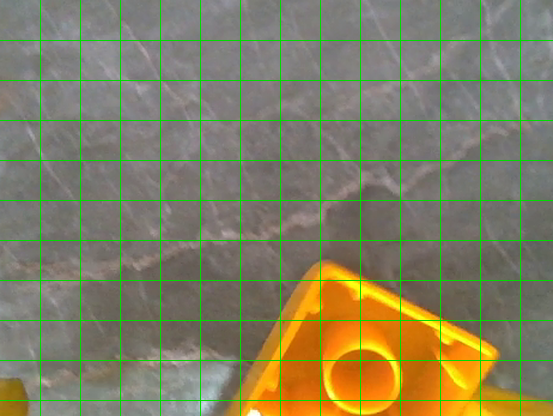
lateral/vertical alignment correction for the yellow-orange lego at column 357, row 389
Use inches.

right: 0.9 inches; up: 0.4 inches

